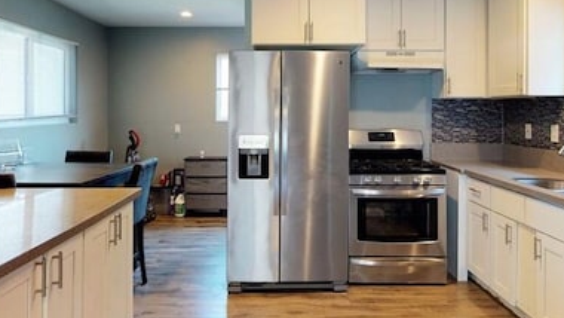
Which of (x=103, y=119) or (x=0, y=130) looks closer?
(x=0, y=130)

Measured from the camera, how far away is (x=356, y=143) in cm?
533

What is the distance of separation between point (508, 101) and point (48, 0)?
422 cm

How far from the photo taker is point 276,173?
4475 millimetres

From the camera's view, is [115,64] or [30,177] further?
[115,64]

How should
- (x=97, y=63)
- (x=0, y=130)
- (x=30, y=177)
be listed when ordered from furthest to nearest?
(x=97, y=63)
(x=0, y=130)
(x=30, y=177)

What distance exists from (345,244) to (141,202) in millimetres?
1463

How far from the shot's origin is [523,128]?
5086mm

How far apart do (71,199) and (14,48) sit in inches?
130

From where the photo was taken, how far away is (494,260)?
4163 millimetres

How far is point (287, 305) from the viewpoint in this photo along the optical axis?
420 centimetres

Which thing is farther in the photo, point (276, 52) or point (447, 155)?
point (447, 155)

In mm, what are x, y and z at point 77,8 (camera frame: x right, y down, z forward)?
(-2123, -1570, 6479)

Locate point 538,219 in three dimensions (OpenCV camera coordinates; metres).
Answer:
(1.32, 0.31, 3.46)

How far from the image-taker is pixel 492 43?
16.4 ft

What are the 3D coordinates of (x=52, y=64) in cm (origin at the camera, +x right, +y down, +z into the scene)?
(-235, -97, 636)

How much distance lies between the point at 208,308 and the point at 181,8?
142 inches

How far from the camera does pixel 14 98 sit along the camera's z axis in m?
5.41

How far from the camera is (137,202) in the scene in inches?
166

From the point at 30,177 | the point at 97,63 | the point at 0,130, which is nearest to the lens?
the point at 30,177

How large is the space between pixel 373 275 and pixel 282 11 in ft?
6.62

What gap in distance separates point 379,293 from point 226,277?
110 centimetres

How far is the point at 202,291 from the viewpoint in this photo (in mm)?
4408
